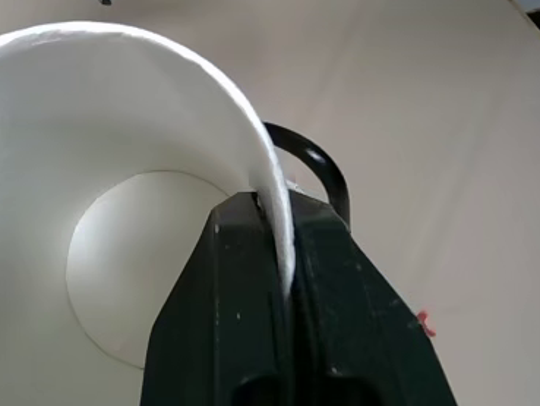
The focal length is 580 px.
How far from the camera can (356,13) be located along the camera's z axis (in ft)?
1.193

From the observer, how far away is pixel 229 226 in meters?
0.073

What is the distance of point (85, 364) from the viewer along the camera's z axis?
12.9cm

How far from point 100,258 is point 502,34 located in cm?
29.6

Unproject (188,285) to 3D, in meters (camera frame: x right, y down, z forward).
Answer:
(-0.010, 0.010, 0.067)

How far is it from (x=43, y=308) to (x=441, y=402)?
96 mm

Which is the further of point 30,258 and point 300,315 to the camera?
point 30,258

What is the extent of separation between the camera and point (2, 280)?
0.379 feet

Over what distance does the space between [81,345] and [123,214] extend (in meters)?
0.032

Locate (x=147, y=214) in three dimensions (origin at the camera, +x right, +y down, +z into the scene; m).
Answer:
(-0.030, 0.003, 0.139)

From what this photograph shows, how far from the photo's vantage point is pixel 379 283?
69 millimetres

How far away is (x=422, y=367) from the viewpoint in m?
0.063

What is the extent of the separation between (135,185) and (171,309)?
3.09 inches

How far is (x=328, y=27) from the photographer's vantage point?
359 mm

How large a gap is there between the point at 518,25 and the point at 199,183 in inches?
11.30

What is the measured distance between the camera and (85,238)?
0.140 metres

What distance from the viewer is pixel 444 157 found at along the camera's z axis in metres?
0.310

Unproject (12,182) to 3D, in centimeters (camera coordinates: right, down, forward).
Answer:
(-5.1, -0.4, 10.9)

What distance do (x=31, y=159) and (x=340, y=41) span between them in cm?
27.5
